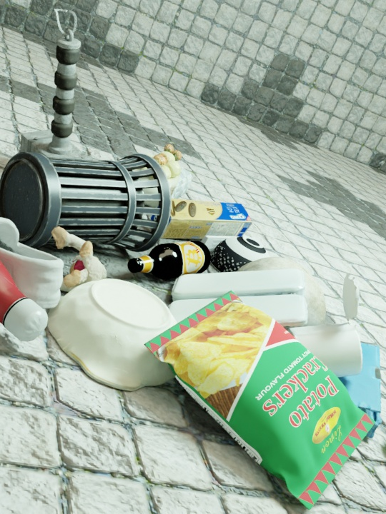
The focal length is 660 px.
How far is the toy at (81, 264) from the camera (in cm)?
92.4
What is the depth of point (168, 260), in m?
1.048
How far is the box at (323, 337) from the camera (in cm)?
92.7
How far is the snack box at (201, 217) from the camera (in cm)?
130.1
